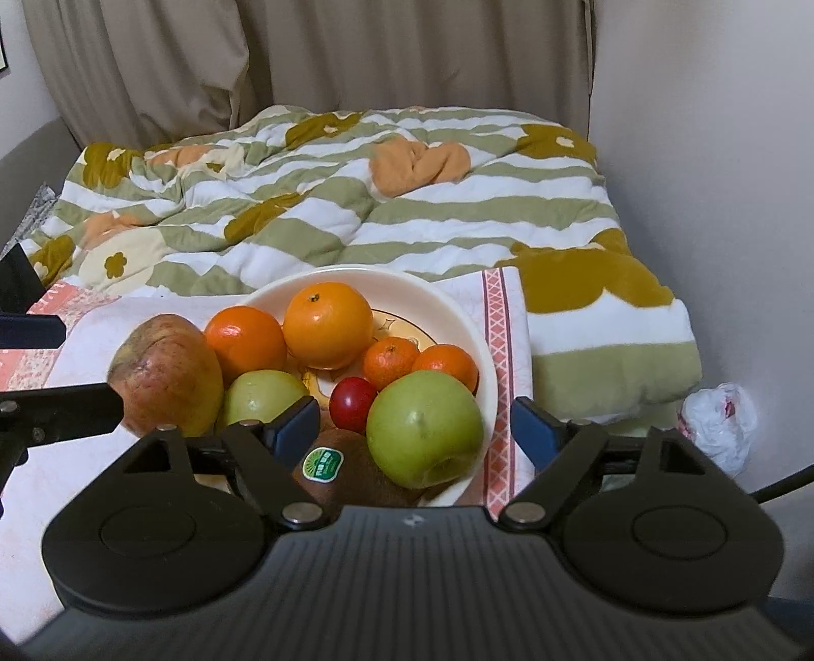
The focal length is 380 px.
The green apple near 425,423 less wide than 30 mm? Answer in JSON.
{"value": false}
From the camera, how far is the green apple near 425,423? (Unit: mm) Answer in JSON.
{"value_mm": 149}
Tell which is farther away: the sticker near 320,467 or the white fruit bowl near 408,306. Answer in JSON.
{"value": "white fruit bowl"}
